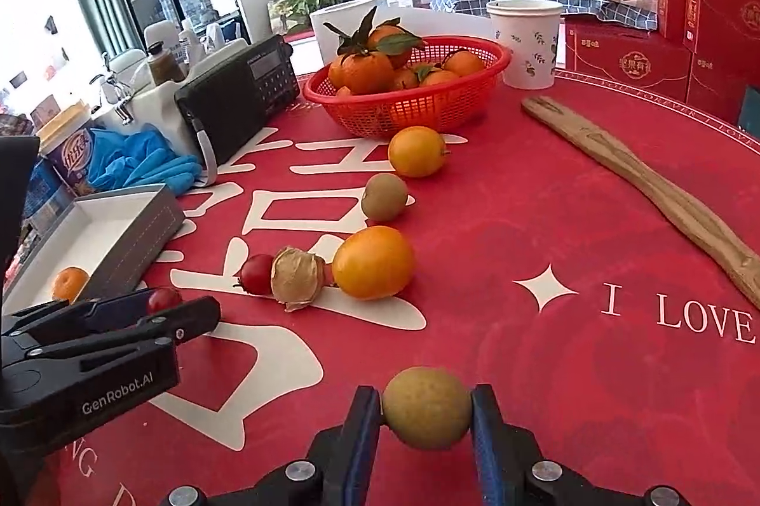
1. Taking the top-left corner as the origin, which would have the maximum y pixel coordinate, the smaller orange at (419, 152) or the large orange at (373, 264)?
a) the large orange b) the smaller orange
a)
2. A curtain is raised over the photo from its bottom edge. Which of the paper cup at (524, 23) or the smaller orange at (419, 152) gets covered first?
a) the paper cup b) the smaller orange
b)
3. If you're looking at the paper cup in the image and want to look at the large orange at (373, 264) next, which way do you shift your gaze, right or left?
a) left b) right
a)
4. Would it be incorrect to say the paper cup sits farther from the lens than the large orange at (373, 264)?
a) no b) yes
a)
5. If you cut the picture in two and binned the half with the paper cup, which half, right or left, did you bin?
a) left b) right
b)
